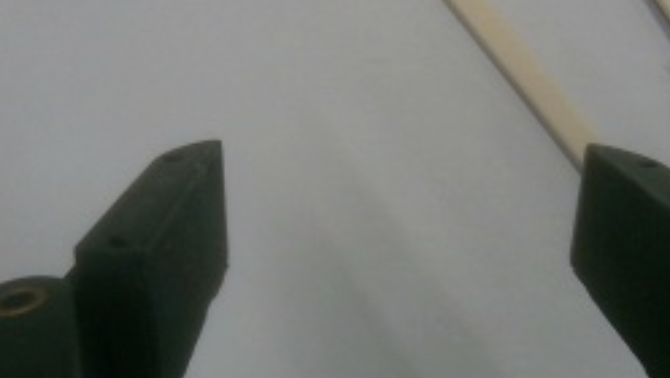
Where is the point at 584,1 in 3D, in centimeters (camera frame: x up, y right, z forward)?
(7.1, 9.5, 21.5)

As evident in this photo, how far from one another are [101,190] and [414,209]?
0.310ft

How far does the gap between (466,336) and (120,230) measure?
0.119 m

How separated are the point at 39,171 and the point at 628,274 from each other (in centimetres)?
16.2

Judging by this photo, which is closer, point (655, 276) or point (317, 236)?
point (655, 276)

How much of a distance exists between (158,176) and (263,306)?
8.7 cm

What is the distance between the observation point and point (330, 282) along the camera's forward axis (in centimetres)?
17.1

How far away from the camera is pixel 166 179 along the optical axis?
3.42 inches

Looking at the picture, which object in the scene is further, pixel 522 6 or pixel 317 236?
pixel 522 6

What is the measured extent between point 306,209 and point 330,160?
1.8cm

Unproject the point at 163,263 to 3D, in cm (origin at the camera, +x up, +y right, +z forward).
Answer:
(-0.9, -2.1, 7.5)

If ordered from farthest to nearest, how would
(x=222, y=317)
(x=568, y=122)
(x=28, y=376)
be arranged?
(x=568, y=122), (x=222, y=317), (x=28, y=376)

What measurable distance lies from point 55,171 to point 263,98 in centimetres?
6.7

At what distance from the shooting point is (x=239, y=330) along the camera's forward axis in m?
0.165

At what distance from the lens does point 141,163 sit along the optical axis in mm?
181

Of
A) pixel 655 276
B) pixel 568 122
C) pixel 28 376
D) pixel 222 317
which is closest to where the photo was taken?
pixel 28 376

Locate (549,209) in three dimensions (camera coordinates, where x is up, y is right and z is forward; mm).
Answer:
(-6, 67, 183)

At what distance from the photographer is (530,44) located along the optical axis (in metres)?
0.206

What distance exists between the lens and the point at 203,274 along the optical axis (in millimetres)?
92

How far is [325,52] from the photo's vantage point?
199 millimetres

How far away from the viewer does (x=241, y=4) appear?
0.672 feet

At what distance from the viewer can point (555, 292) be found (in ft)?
0.570
